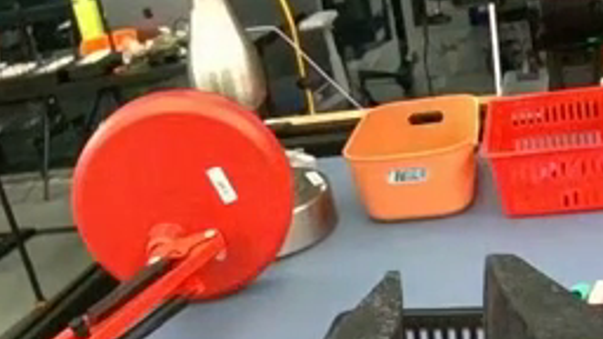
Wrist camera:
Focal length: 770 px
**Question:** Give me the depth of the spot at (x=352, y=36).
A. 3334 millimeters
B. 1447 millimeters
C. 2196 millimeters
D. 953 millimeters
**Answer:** A

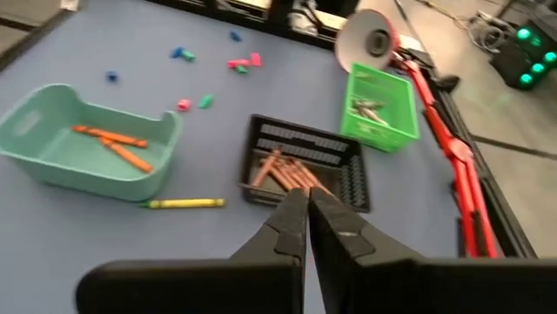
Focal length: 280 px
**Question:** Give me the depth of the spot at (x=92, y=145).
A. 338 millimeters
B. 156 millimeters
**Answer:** A

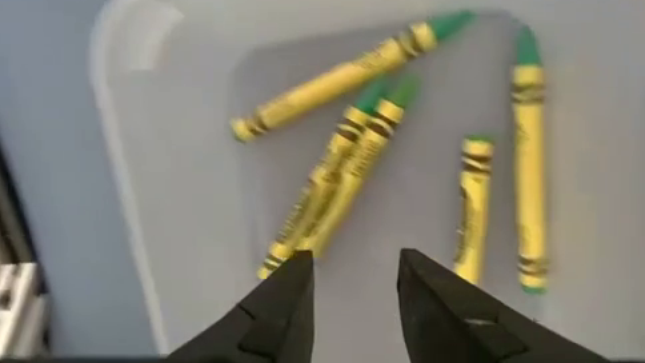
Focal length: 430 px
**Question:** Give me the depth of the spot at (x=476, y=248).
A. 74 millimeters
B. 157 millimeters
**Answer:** B

